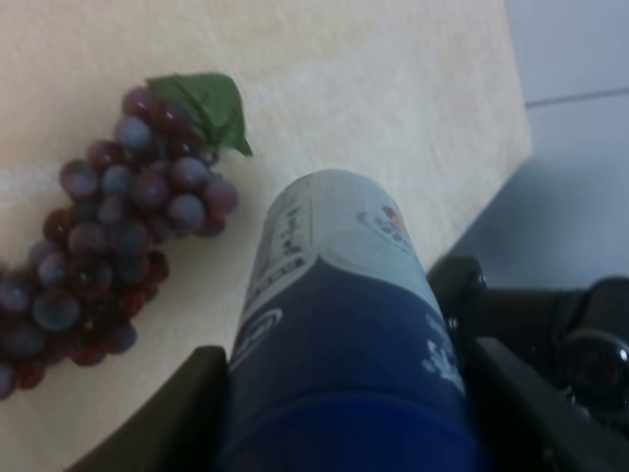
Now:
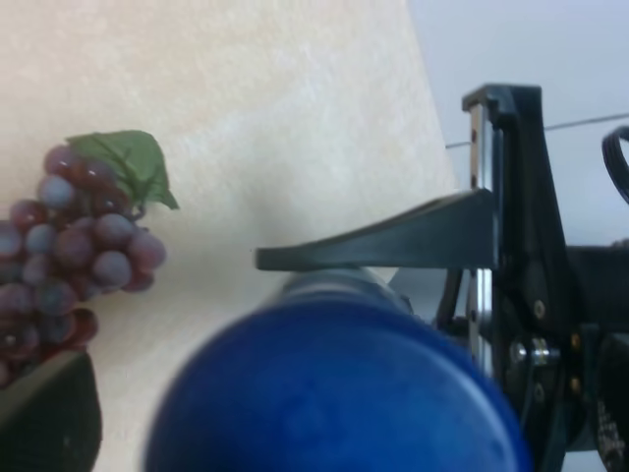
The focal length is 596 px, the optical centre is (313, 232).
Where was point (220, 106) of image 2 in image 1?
[295, 54]
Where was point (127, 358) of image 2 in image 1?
[195, 302]
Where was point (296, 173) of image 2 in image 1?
[368, 127]
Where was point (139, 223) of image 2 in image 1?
[213, 169]
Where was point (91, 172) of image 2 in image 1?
[169, 115]
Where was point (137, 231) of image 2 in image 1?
[211, 176]
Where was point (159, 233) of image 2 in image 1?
[232, 179]
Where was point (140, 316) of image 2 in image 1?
[208, 262]
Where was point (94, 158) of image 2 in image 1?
[172, 101]
